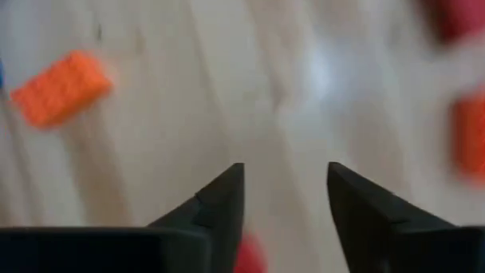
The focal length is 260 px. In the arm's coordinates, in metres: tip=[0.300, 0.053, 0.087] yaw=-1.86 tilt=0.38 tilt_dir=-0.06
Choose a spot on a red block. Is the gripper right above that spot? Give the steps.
Red block: pixel (471, 8)
Going straight down, the gripper lands at: (285, 157)
Offset right in the picture ≈ 0.114 m
Offset up in the picture ≈ 0.095 m
Picture right, in the arm's axes = (cos(yaw), sin(yaw)) = (cos(-1.86), sin(-1.86)) = (-0.285, -0.958)
Picture up, in the arm's axes = (-sin(yaw), cos(yaw)) = (0.958, -0.285)
Move = offset right × picture right + offset up × picture up = 0.114 × (-0.285, -0.958) + 0.095 × (0.958, -0.285) = (0.059, -0.136) m
Target = tip + move = (0.300, 0.053) + (0.059, -0.136) = (0.359, -0.083) m
Length of the move = √(0.059² + (-0.136)²) = 0.148 m
Lined up (within 0.02 m)? 0.148 ≥ 0.02, so no
